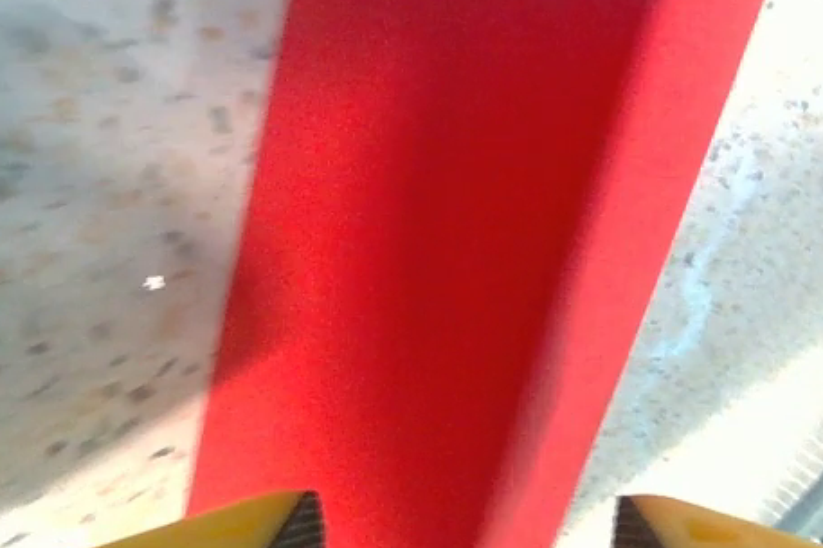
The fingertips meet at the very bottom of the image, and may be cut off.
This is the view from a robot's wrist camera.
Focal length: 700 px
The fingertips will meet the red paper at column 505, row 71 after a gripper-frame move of 0.6 cm to the right, 4.9 cm up and 5.0 cm forward.
